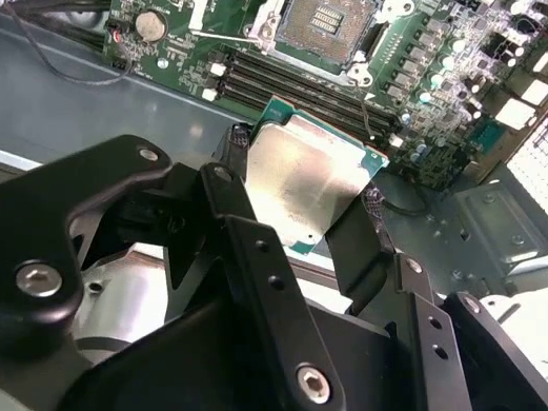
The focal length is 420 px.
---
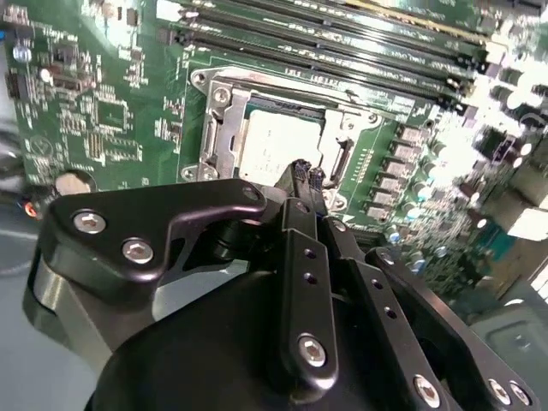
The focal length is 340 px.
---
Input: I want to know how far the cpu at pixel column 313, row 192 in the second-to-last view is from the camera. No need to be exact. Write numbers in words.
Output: one hundred fifty-five millimetres
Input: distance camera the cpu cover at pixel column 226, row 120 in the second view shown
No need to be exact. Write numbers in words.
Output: one hundred seventy-seven millimetres
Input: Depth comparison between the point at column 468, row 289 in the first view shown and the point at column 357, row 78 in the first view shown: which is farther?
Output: the point at column 357, row 78 in the first view shown
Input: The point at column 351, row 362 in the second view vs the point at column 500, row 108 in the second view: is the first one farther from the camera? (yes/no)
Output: no
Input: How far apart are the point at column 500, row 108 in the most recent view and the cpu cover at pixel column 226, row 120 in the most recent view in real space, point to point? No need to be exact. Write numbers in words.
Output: one hundred forty-eight millimetres
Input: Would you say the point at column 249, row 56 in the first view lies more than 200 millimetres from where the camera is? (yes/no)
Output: yes
